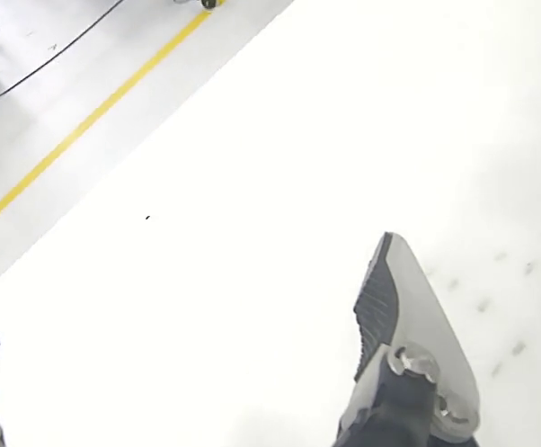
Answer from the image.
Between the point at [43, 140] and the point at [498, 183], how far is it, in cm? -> That's roughly 220 centimetres.
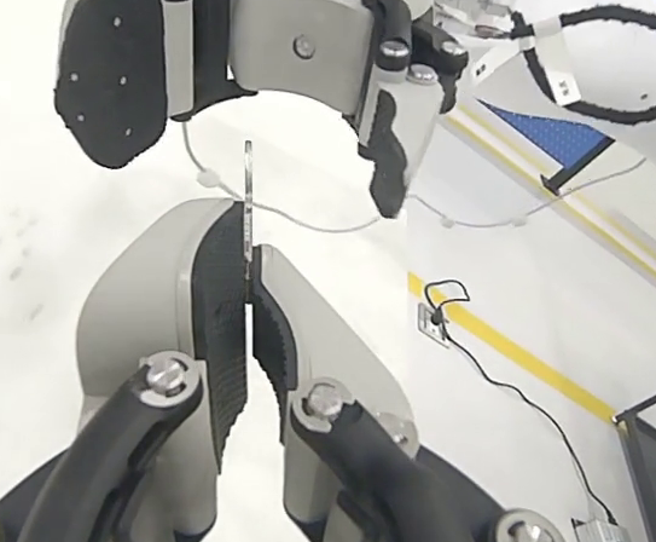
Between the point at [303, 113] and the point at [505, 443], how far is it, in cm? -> That's roughly 153 centimetres.
